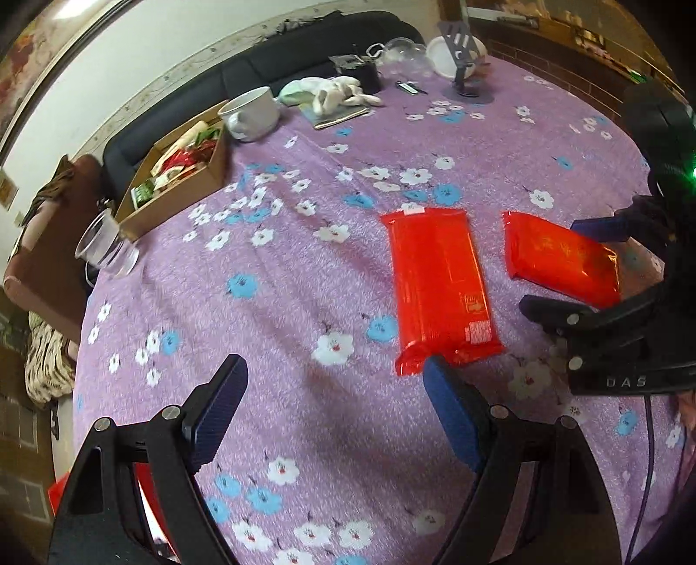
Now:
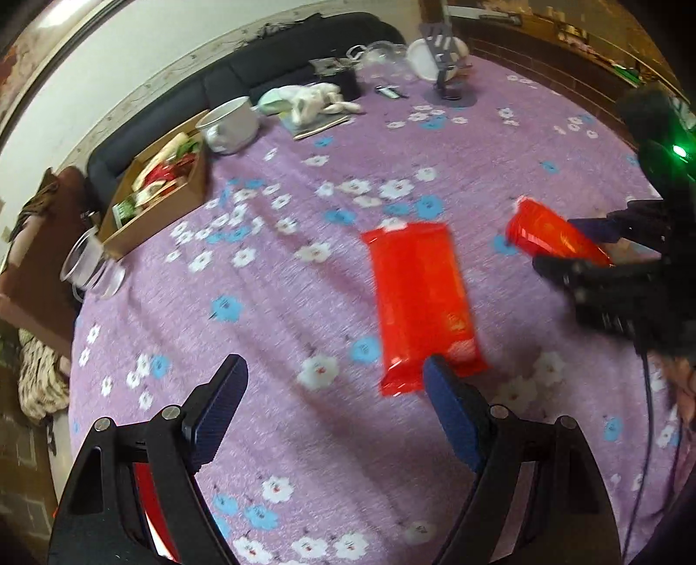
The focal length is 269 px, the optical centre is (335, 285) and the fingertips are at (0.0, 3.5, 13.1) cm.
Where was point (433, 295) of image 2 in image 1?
[451, 277]
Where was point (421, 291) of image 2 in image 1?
[439, 273]
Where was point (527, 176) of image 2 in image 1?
[541, 171]
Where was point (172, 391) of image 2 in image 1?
[181, 367]
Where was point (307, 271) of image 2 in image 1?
[325, 250]
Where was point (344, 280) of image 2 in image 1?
[362, 261]
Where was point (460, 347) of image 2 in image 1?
[477, 329]
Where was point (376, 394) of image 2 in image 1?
[391, 373]
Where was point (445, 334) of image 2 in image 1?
[462, 314]
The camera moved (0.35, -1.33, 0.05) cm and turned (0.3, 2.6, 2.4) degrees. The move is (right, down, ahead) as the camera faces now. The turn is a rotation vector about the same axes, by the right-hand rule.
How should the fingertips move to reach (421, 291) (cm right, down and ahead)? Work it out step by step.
In image 1: (439, 273)
Lens distortion: too large to triangulate
Estimated depth ≈ 15.6 cm
Right of the camera ≈ 5.2 cm
Down from the camera ≈ 0.4 cm
Offset = (right, down, depth) - fingertips = (5.2, 0.4, 15.6) - (0.0, 3.5, 13.1) = (5.2, -3.1, 2.5) cm
Between the fingers? no
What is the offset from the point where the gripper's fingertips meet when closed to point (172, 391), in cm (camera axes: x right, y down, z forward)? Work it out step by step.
In image 1: (181, 367)
Lens distortion: too large to triangulate
Estimated depth ≈ 17.3 cm
Right of the camera ≈ -13.0 cm
Down from the camera ≈ 8.5 cm
Offset = (right, down, depth) - fingertips = (-13.0, 8.5, 17.3) - (0.0, 3.5, 13.1) = (-13.0, 5.0, 4.2) cm
Between the fingers? no
